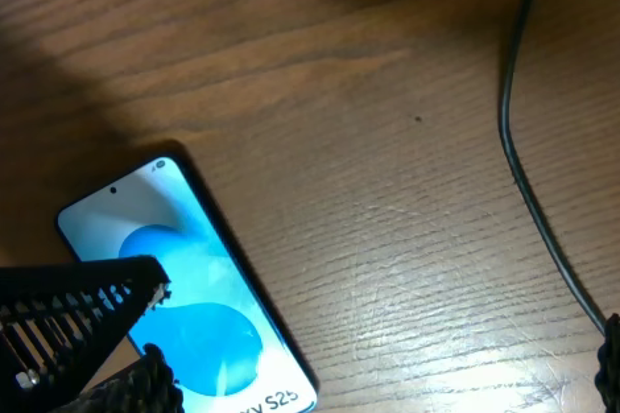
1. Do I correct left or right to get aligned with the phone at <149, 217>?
Left.
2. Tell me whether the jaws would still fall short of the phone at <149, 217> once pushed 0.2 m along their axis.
No.
